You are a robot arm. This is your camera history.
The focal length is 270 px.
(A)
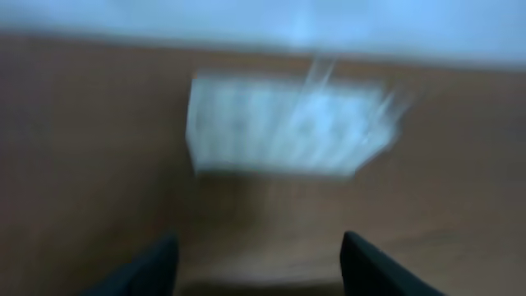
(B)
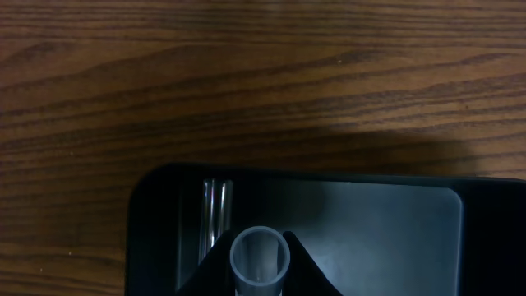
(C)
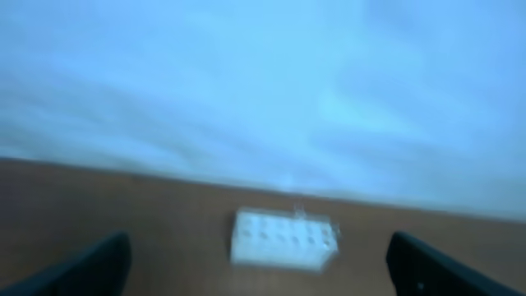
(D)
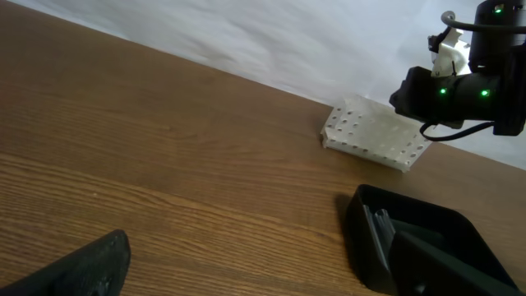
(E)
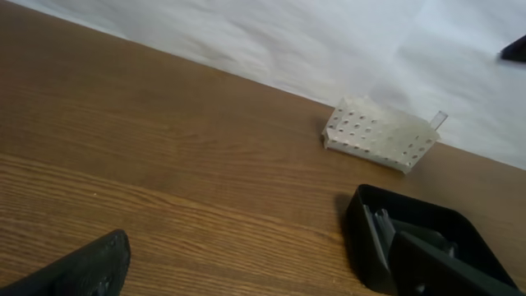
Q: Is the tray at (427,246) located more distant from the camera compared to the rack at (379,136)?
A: no
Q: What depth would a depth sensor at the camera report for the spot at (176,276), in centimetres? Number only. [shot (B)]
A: 15.4
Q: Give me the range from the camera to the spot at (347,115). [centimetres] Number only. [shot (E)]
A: 44.9
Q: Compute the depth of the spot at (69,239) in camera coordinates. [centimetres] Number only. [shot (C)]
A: 46.1
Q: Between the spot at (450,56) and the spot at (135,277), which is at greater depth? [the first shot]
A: spot at (450,56)
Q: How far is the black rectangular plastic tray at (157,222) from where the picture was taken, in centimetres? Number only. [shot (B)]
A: 13.4
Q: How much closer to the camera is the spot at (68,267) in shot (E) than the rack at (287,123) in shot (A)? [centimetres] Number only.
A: 15.8
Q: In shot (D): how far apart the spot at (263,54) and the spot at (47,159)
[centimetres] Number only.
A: 44.1
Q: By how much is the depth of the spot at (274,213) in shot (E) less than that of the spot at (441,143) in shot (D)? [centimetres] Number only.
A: 36.6
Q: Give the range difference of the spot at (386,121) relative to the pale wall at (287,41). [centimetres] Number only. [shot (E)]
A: -11.0
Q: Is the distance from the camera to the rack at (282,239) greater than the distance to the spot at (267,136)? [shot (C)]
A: no
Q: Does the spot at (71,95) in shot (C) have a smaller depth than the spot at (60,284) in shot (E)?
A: no
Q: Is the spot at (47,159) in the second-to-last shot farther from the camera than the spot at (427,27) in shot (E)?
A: no
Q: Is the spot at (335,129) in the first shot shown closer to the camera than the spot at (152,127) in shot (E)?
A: yes
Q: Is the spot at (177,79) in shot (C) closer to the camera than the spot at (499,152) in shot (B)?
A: no
